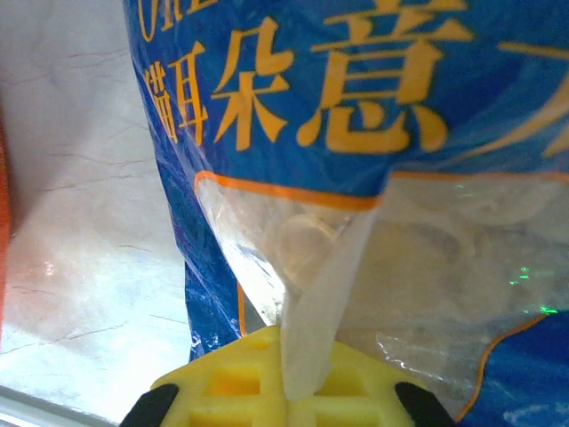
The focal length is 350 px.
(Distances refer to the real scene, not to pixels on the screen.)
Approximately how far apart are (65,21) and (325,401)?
0.161 m

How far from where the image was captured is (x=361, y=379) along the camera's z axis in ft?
0.222

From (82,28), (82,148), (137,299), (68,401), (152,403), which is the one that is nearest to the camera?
(152,403)

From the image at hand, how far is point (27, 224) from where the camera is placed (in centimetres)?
18.4

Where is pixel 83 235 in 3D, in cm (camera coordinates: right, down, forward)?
(-9.8, 1.0, 17.3)

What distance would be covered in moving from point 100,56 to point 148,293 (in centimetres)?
10.7

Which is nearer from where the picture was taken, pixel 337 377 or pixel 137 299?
pixel 337 377

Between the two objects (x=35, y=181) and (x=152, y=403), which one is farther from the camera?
(x=35, y=181)

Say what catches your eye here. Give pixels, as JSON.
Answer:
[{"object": "blue bag", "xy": [311, 89]}]

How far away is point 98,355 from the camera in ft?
0.668

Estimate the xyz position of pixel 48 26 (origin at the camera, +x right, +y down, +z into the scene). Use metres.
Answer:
(-0.093, -0.075, 0.139)

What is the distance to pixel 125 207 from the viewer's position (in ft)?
0.519

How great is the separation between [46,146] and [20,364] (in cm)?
16.8

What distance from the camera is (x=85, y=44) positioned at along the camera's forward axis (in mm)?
136

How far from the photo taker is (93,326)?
0.641ft

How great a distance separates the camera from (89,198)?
163 mm

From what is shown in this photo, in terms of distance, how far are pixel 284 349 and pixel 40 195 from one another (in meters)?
0.161

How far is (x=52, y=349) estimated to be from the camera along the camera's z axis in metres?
0.217
